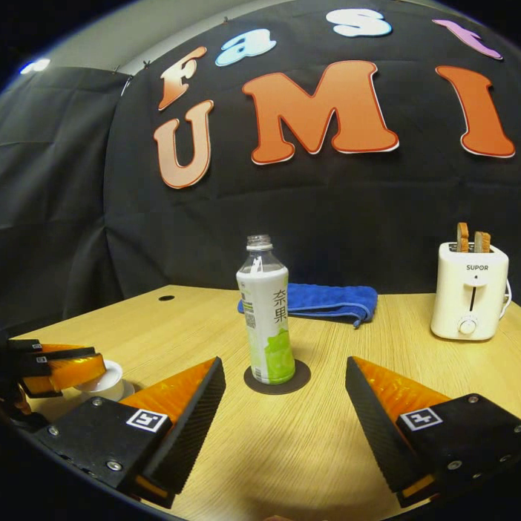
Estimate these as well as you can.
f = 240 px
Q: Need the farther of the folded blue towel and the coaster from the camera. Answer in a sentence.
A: Comparing the coaster and the folded blue towel, the more distant object is the folded blue towel.
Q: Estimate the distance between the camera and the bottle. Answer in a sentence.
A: The camera sees the bottle at a depth of 24.1 centimetres.
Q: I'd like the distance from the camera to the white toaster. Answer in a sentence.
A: The distance from the camera to the white toaster is 25.8 centimetres.
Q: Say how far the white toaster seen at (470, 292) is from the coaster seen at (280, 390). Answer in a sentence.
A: In the real scene, the white toaster and the coaster are separated by 29.6 centimetres, point to point.
